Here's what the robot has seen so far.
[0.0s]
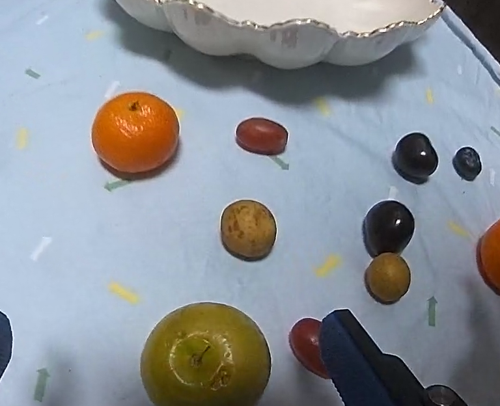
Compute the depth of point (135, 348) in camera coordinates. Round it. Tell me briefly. Close to 16 cm.
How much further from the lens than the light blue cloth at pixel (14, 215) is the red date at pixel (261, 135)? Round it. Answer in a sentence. My estimate is 4 cm.
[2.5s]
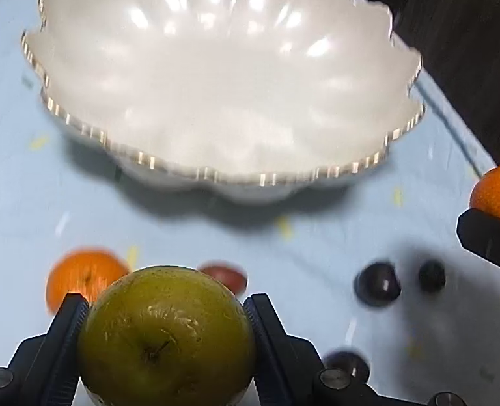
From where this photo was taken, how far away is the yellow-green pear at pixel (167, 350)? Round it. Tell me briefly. Somewhere near 8 cm.
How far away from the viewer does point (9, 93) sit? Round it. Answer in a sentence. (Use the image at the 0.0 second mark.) It's 23 cm away.
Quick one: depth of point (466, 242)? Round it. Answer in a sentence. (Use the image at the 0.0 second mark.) The camera is 22 cm from point (466, 242).
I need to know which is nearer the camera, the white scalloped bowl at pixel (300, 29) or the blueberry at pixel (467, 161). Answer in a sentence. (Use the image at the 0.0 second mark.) I'd say the white scalloped bowl.
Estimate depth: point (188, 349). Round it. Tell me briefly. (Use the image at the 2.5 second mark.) 8 cm.
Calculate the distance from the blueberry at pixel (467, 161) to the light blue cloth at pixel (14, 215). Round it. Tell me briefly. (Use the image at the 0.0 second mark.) About 28 cm apart.
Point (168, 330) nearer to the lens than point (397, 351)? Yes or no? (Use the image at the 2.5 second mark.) Yes.
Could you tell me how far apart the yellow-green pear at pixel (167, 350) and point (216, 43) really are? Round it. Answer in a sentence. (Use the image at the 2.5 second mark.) It comes to 30 cm.
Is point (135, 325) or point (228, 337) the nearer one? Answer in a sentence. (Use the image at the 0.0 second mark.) Point (228, 337) is nearer.
